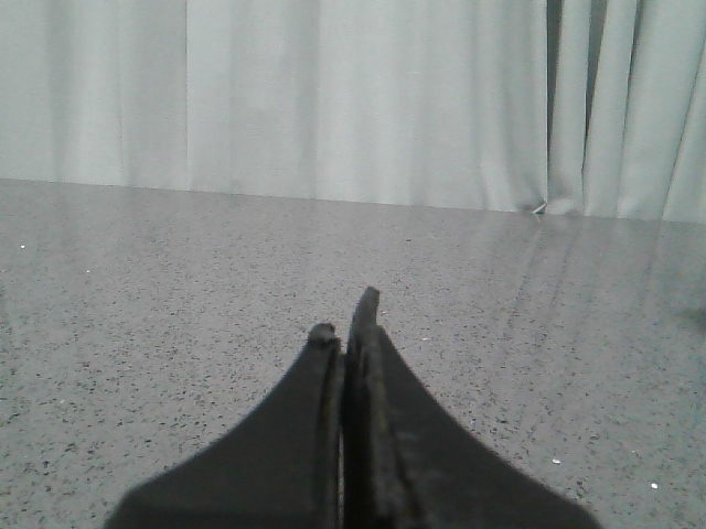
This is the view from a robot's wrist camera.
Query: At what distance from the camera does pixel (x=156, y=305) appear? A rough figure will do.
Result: The depth is 16 in.
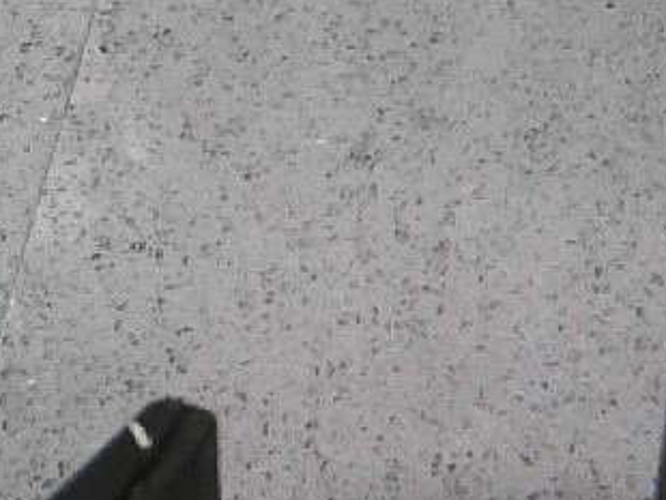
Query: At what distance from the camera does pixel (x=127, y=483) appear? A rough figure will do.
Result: The depth is 4 in.
